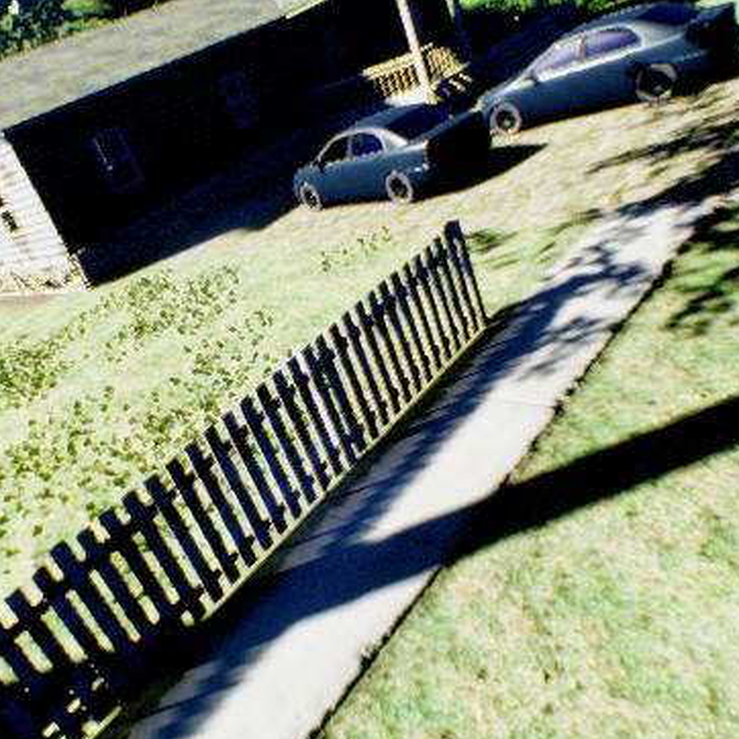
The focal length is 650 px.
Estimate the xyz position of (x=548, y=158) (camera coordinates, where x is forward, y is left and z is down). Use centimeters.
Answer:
(1267, -316, -390)

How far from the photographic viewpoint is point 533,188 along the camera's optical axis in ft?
37.4

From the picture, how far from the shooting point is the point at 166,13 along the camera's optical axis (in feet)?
72.4

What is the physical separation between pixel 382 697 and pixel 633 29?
1306 cm

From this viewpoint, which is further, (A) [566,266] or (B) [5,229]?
(B) [5,229]

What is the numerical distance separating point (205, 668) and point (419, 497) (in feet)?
6.75

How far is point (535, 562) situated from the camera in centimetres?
445

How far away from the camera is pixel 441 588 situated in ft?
14.6

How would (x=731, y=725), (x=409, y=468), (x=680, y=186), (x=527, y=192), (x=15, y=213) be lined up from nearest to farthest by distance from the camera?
(x=731, y=725)
(x=409, y=468)
(x=680, y=186)
(x=527, y=192)
(x=15, y=213)

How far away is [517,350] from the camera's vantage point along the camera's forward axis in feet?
22.5

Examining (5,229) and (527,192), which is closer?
(527,192)

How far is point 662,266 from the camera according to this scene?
24.3 feet

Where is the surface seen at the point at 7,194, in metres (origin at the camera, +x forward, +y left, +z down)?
(16.48, 9.97, -4.82)

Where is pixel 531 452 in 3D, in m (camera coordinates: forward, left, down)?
(5.41, -1.21, 0.64)

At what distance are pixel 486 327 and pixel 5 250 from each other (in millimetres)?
17232

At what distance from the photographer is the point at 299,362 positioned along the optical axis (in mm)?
5595

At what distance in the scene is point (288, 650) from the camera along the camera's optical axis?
14.3 ft

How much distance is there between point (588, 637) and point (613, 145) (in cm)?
1006

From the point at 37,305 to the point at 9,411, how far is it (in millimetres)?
8397

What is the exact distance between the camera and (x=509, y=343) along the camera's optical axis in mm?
7001

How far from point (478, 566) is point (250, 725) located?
1.77 metres

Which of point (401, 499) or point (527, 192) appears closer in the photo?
point (401, 499)

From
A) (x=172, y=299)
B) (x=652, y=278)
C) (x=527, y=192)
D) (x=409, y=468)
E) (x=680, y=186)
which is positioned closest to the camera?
(x=409, y=468)
